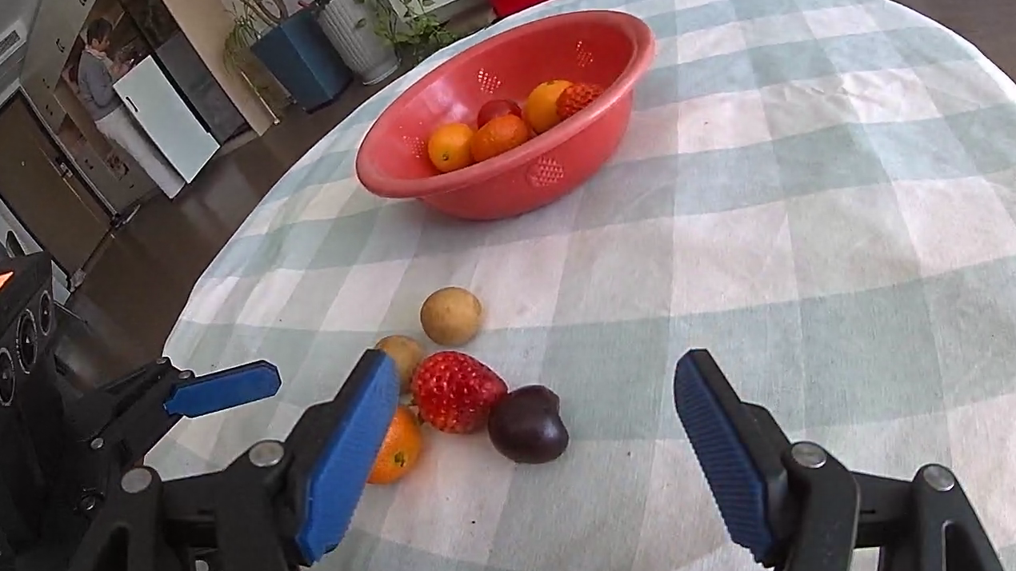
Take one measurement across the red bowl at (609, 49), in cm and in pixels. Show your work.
Actual size ≈ 16.3 cm
Edges: (382, 196), (655, 45)
Size in the image = sqrt((655 - 382)^2 + (196 - 45)^2) = 312 px
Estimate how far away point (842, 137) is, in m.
0.22
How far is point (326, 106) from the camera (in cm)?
252.4
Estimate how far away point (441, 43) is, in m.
2.07
